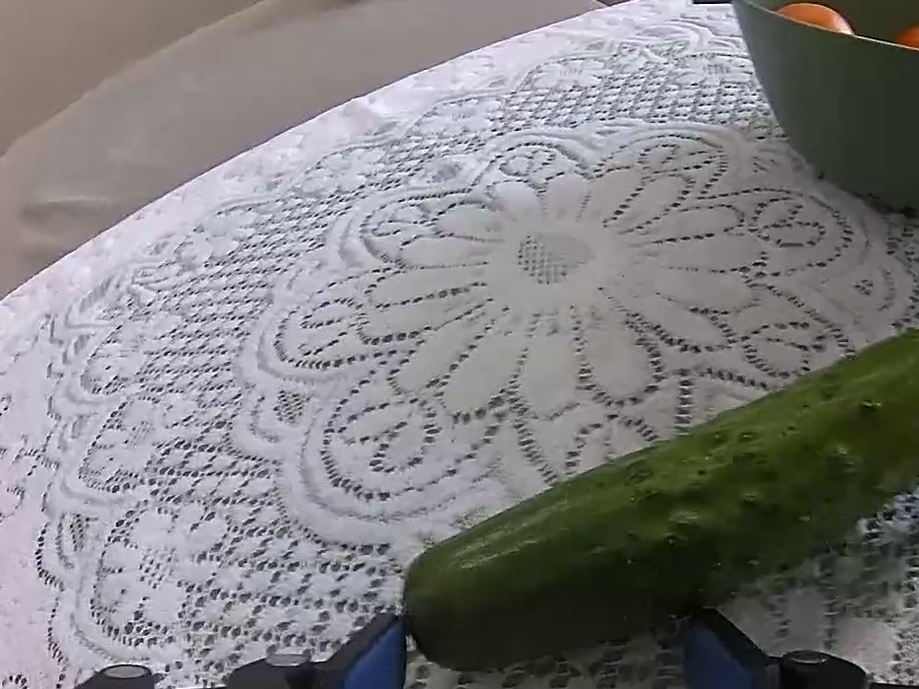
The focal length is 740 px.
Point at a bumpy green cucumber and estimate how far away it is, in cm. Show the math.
Location: (699, 494)
Edge pixels: (670, 440), (736, 589)
Size in the image = √((736 - 670)² + (589 - 440)²) = 163 px
Real size ≈ 3.4 cm
Depth = focal length · real size / size in the image = 740 · 3.4 / 163 = 15.4 cm
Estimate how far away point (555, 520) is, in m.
0.15
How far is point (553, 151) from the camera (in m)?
0.34
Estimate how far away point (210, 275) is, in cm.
33.2
